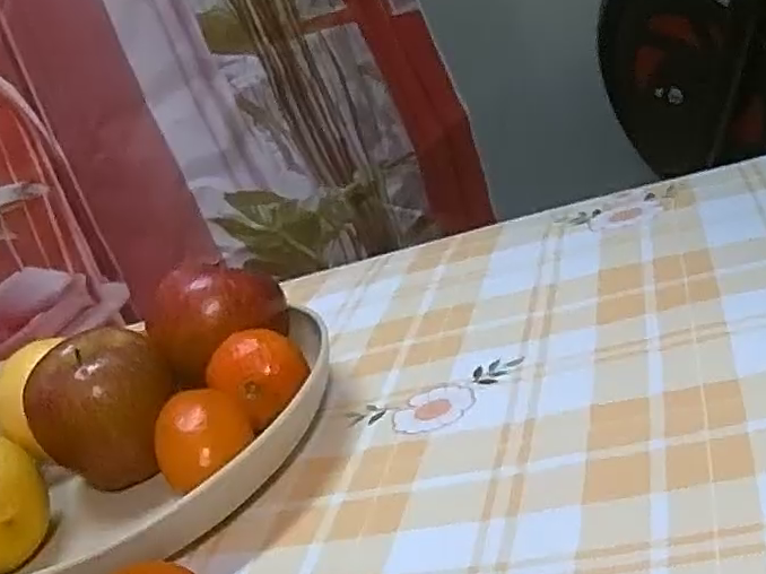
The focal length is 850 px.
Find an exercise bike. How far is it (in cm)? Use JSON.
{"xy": [736, 45], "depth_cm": 104.0}
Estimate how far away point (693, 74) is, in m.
1.16
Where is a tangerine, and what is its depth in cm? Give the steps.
Location: (202, 427)
Edge pixels: (157, 461), (238, 402)
Span in the image = √((238 - 157)² + (461 - 402)²) = 100 px
Actual span ≈ 3.6 cm
Distance from the camera = focal length · actual span / span in the image = 850 · 3.6 / 100 = 30.6 cm
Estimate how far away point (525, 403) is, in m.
0.28
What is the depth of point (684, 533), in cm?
19.8
